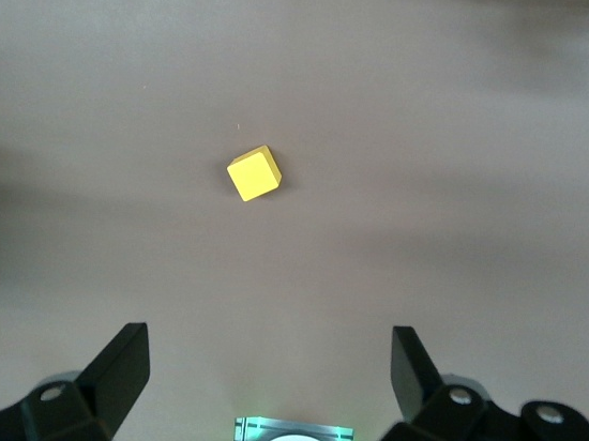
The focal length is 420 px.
Query: Using the camera on the wrist, should the hand be nudged up or down to point right at the yellow block?
A) down B) up
Result: B)
Query: If the gripper moves 230mm in the direction it points, is it still short of the yellow block, or not?
A) No B) Yes
Result: B)
Query: Where does the yellow block sit, left or right, with respect to the gripper?
A) left B) right
Result: A)
